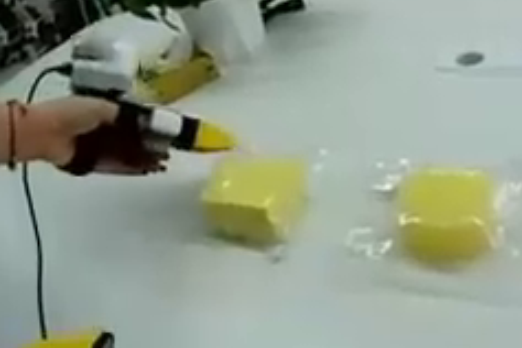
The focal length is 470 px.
[request] Is the gripper opening of 4in wide enough to fit around the yellow silicone block seen at (446, 223)? Yes or no?
[reply] Yes.
[request] Camera stays still; the yellow silicone block seen at (446, 223) moves. Right or left to be horizontally centred?
[reply] Left.
